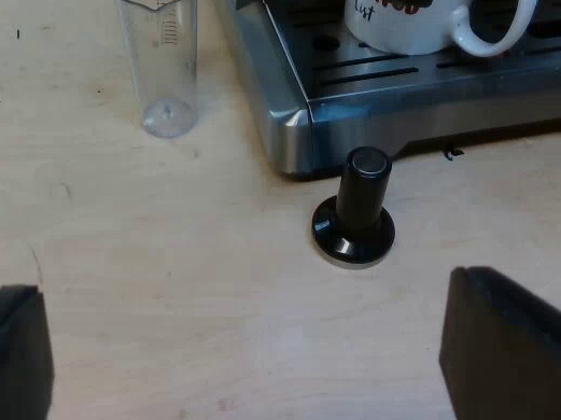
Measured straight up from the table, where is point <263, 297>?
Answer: Its height is 0 millimetres.
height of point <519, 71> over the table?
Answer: It's 55 millimetres up.
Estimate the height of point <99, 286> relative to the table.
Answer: It's 0 millimetres up.
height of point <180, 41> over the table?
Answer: It's 82 millimetres up.
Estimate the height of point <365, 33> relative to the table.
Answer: It's 65 millimetres up.
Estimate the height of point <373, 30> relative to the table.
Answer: It's 70 millimetres up.
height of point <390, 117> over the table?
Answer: It's 47 millimetres up.
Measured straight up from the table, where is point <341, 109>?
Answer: It's 53 millimetres up.
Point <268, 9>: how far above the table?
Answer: Its height is 56 millimetres.
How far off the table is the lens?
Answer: The camera is at 323 millimetres.
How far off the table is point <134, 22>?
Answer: It's 98 millimetres up.
